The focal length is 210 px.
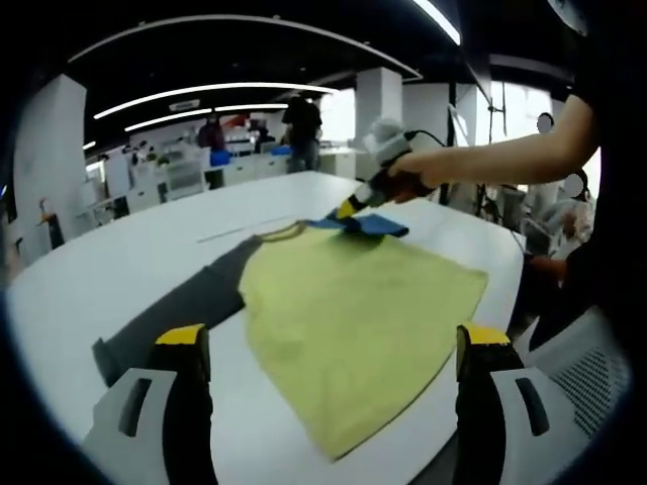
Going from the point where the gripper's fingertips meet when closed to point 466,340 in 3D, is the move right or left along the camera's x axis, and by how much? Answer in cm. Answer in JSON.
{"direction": "right", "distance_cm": 6.3}

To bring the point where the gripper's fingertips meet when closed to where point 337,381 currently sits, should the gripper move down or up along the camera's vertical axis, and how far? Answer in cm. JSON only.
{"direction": "down", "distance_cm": 9.2}

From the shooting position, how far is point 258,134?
14.763 feet

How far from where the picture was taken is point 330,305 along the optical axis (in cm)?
28.0

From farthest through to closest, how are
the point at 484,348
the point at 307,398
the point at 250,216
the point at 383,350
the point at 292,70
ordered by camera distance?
1. the point at 292,70
2. the point at 250,216
3. the point at 383,350
4. the point at 307,398
5. the point at 484,348

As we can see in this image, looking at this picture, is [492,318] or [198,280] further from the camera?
[198,280]

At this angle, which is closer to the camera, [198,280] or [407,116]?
[198,280]

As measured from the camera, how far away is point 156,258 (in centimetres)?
37.2

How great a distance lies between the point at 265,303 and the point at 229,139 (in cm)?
581.9

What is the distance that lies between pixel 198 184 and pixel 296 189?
1.656 metres

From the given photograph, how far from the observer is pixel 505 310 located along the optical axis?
0.781 ft

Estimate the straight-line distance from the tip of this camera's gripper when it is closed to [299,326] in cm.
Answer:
13.8

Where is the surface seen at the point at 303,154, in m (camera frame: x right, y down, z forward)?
(-0.348, -1.008, 2.438)

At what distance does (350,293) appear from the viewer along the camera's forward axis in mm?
302

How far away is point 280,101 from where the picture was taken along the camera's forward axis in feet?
17.616

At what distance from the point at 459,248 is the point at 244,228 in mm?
518

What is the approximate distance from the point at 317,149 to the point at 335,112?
10.980 ft

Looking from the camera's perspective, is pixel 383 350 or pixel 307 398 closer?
pixel 307 398

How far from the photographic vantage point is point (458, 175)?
0.257 m

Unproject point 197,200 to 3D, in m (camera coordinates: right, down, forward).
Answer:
(-0.583, -0.160, 0.786)

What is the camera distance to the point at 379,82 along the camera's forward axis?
11.677 feet

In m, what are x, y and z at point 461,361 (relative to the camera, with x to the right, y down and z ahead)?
(0.057, 0.054, 0.070)

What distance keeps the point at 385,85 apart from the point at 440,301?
476.0 cm

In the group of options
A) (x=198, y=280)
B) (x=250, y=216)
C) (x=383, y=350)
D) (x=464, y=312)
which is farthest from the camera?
(x=250, y=216)

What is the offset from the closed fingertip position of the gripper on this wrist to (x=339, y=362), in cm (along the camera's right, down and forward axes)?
(0.9, 8.1, 7.6)

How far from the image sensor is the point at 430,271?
1.135ft

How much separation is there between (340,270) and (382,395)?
21.9cm
